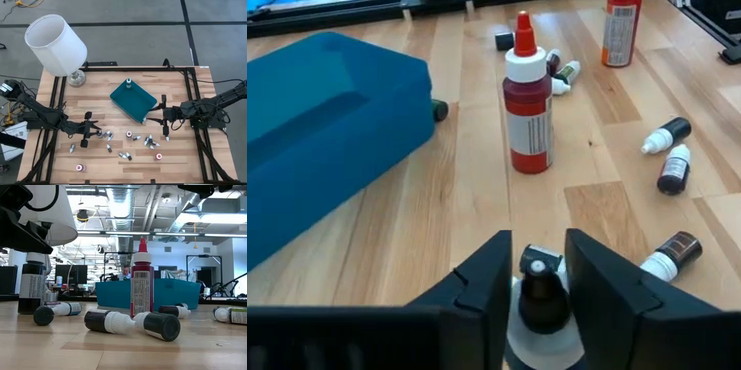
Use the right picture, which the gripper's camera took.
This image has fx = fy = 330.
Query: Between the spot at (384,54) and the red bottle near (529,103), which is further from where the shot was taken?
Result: The spot at (384,54)
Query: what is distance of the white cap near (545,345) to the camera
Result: 3.6 in
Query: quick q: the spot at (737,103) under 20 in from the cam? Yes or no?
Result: Yes
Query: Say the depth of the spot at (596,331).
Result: 3.0 in
